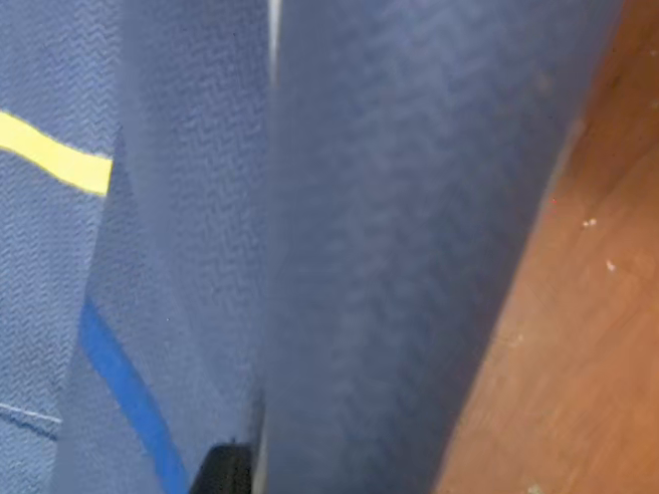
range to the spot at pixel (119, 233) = 15.8 centimeters.
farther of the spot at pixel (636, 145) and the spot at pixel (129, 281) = The spot at pixel (129, 281).
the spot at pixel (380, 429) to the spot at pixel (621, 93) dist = 9.5 centimeters.
